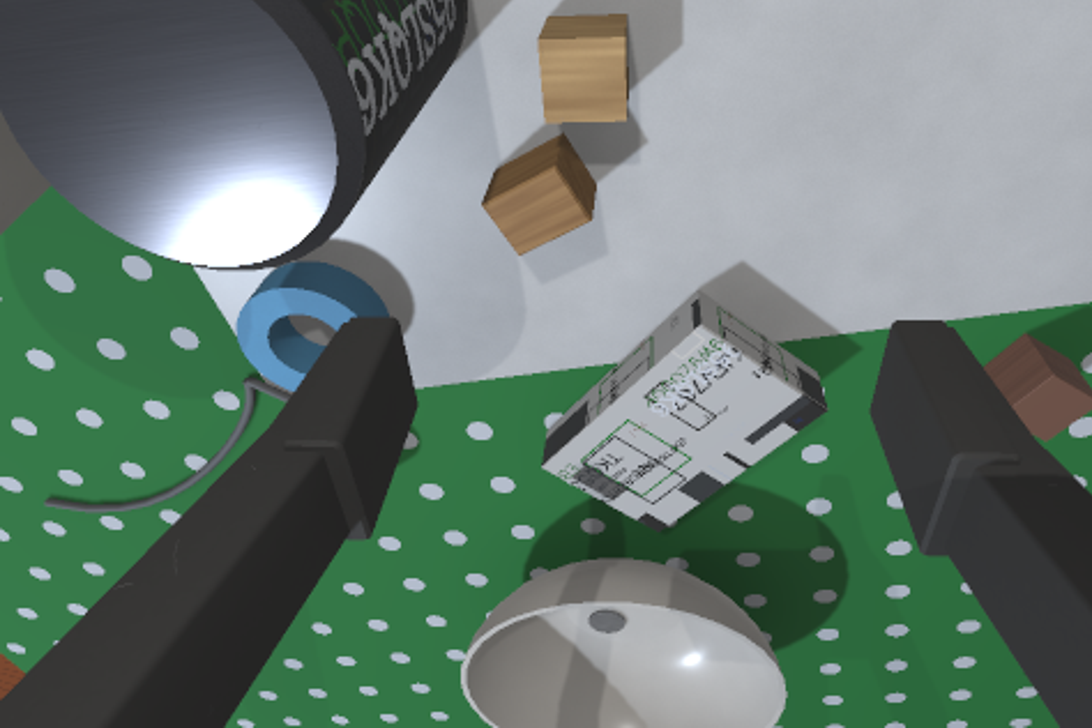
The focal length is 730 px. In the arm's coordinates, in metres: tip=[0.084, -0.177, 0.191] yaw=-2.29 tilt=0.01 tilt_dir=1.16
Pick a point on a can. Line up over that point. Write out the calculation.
Can: at (229, 54)
Spot straight below the gripper: (644, 46)
Gap right in the image ≈ -0.075 m
Gap up in the image ≈ 0.033 m
Image right, in the arm's axes = (cos(yaw), sin(yaw)) = (cos(-2.29), sin(-2.29)) = (-0.659, -0.752)
Image up, in the arm's axes = (-sin(yaw), cos(yaw)) = (0.752, -0.659)
Move = gap right × image right + gap up × image up = -0.075 × (-0.659, -0.752) + 0.033 × (0.752, -0.659) = (0.074, 0.035) m
New position = tip + move = (0.084, -0.177) + (0.074, 0.035) = (0.158, -0.142) m
Distance to move = √(0.074² + 0.035²) = 0.082 m
Lined up already (within 0.02 m)? 0.082 ≥ 0.02, so no
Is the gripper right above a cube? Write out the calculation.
Cube: at (584, 67)
Spot straight below the gripper: (644, 46)
Gap right in the image ≈ -0.018 m
Gap up in the image ≈ 0.001 m
Image right, in the arm's axes = (cos(yaw), sin(yaw)) = (cos(-2.29), sin(-2.29)) = (-0.659, -0.752)
Image up, in the arm's axes = (-sin(yaw), cos(yaw)) = (0.752, -0.659)
Move = gap right × image right + gap up × image up = -0.018 × (-0.659, -0.752) + 0.001 × (0.752, -0.659) = (0.013, 0.013) m
New position = tip + move = (0.084, -0.177) + (0.013, 0.013) = (0.097, -0.164) m
Distance to move = √(0.013² + 0.013²) = 0.018 m
Lined up (within 0.02 m)? 0.018 < 0.02, so yes
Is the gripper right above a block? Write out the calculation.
Block: at (540, 194)
Spot straight below the gripper: (644, 46)
Gap right in the image ≈ -0.034 m
Gap up in the image ≈ -0.039 m
Image right, in the arm's axes = (cos(yaw), sin(yaw)) = (cos(-2.29), sin(-2.29)) = (-0.659, -0.752)
Image up, in the arm's axes = (-sin(yaw), cos(yaw)) = (0.752, -0.659)
Move = gap right × image right + gap up × image up = -0.034 × (-0.659, -0.752) + (-0.039) × (0.752, -0.659) = (-0.007, 0.051) m
New position = tip + move = (0.084, -0.177) + (-0.007, 0.051) = (0.077, -0.126) m
Distance to move = √((-0.007)² + 0.051²) = 0.051 m
Lined up (within 0.02 m)? 0.051 ≥ 0.02, so no
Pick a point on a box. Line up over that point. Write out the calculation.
Box: at (683, 415)
Spot straight below the gripper: (644, 46)
Gap right in the image ≈ 0.016 m
Gap up in the image ≈ -0.141 m
Image right, in the arm's axes = (cos(yaw), sin(yaw)) = (cos(-2.29), sin(-2.29)) = (-0.659, -0.752)
Image up, in the arm's axes = (-sin(yaw), cos(yaw)) = (0.752, -0.659)
Move = gap right × image right + gap up × image up = 0.016 × (-0.659, -0.752) + (-0.141) × (0.752, -0.659) = (-0.117, 0.081) m
New position = tip + move = (0.084, -0.177) + (-0.117, 0.081) = (-0.033, -0.096) m
Distance to move = √((-0.117)² + 0.081²) = 0.142 m
Lined up already (within 0.02 m)? 0.142 ≥ 0.02, so no
